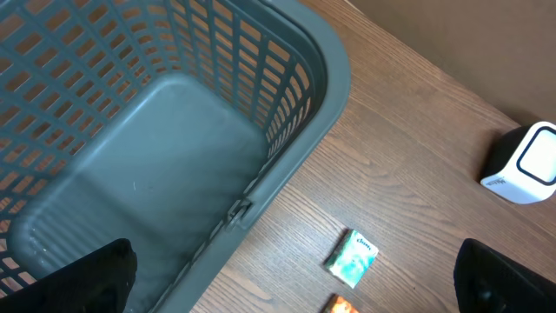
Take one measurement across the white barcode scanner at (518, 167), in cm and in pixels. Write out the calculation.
Real size ~ 13.3 cm
Edges: (518, 128), (518, 203)
Size in pixels = 203 - 128 = 75 px
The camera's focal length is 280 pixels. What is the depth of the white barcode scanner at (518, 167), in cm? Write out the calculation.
Distance = focal length * real size / size in pixels = 280 * 13.3 / 75 = 49.7 cm
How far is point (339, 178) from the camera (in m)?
0.498
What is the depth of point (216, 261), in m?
0.169
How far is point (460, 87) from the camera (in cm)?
56.9
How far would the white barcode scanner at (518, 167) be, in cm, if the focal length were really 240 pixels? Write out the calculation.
Distance = focal length * real size / size in pixels = 240 * 13.3 / 75 = 42.6 cm
